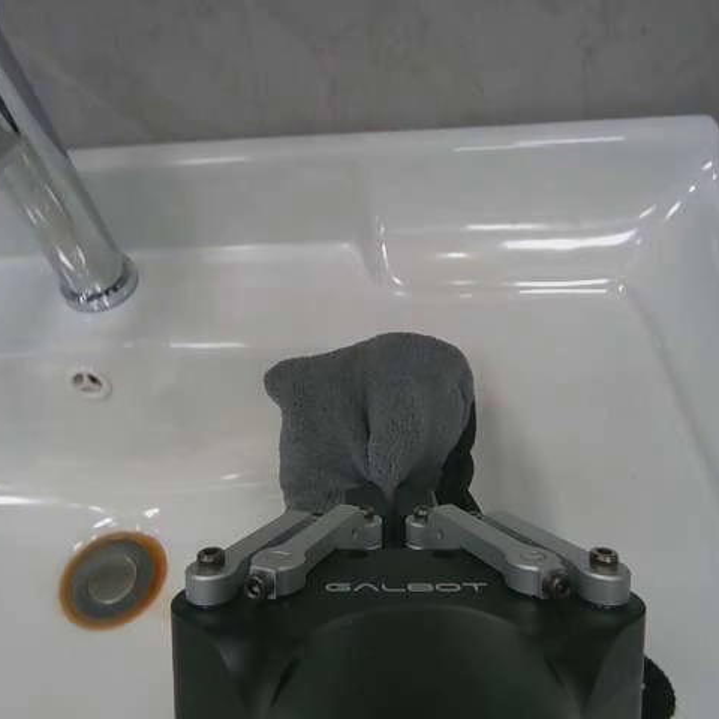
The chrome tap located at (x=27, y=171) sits 31.3cm from the camera.
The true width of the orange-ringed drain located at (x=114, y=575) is 7.1cm.
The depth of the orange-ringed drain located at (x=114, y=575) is 40.0cm.
